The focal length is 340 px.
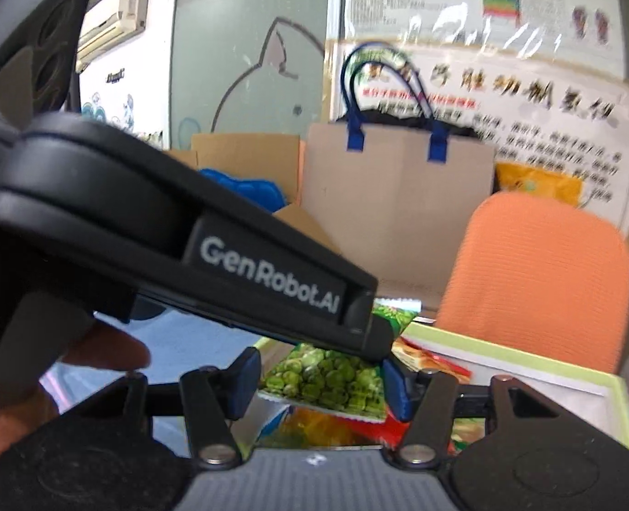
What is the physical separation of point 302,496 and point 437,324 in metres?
0.594

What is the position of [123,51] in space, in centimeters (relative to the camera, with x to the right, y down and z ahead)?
(-110.5, -119.4, 148.4)

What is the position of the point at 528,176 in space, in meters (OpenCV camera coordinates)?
(0.537, -0.207, 0.725)

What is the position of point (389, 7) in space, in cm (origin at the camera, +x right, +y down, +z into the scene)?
(20.8, -70.7, 76.6)

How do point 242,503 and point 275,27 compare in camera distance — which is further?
point 275,27

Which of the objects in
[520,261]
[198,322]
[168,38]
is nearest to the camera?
[198,322]

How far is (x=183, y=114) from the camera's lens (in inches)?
53.51

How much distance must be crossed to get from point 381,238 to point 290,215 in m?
0.204

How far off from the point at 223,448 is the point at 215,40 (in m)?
1.472

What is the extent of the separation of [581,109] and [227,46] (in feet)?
4.016

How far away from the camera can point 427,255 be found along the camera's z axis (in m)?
0.707

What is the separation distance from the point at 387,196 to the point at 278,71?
0.684 meters

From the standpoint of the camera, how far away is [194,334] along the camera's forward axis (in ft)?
1.218

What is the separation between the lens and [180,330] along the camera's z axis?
37.5 centimetres

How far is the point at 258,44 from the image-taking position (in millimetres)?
1064

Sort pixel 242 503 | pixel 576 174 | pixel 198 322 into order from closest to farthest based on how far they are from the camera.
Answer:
pixel 242 503 < pixel 198 322 < pixel 576 174

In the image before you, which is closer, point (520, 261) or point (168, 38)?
point (520, 261)

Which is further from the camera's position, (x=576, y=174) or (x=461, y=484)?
(x=576, y=174)

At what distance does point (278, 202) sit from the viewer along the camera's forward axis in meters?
0.787

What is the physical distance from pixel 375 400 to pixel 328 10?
1096mm

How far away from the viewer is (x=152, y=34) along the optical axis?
1.317 metres

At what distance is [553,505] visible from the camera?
33mm

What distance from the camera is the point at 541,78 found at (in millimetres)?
630
